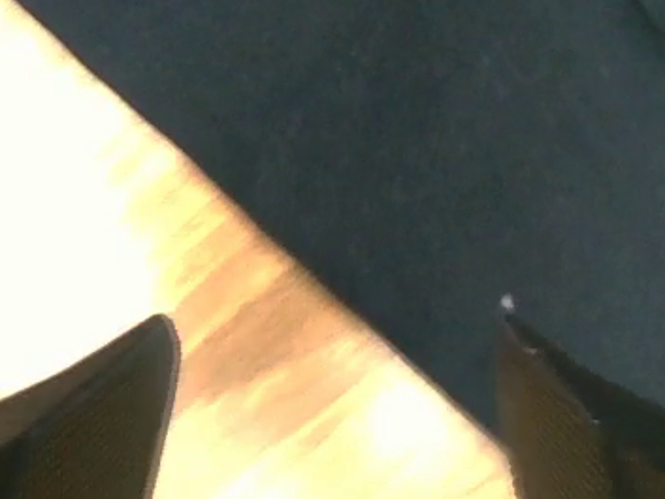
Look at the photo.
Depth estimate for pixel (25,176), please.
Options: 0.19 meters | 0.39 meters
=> 0.19 meters
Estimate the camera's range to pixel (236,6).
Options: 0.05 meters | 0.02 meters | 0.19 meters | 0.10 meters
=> 0.19 meters
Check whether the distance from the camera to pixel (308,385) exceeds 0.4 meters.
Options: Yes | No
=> No
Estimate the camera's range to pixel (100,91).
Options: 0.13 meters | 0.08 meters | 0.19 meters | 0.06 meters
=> 0.19 meters
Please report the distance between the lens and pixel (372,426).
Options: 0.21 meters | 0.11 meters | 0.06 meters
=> 0.21 meters
